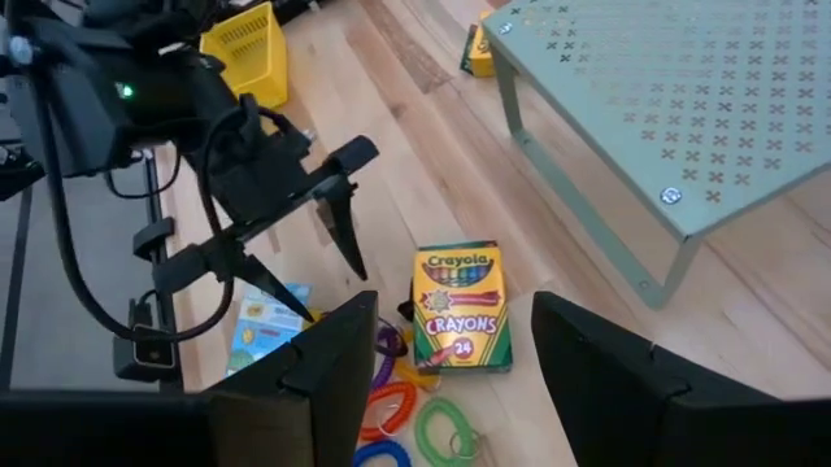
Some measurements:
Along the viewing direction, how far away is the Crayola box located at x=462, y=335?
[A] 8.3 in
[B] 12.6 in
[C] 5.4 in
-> [B] 12.6 in
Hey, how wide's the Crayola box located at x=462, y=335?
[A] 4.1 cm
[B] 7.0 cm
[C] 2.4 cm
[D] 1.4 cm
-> [B] 7.0 cm
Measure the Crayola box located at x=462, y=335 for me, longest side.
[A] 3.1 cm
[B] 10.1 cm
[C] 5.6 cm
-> [B] 10.1 cm
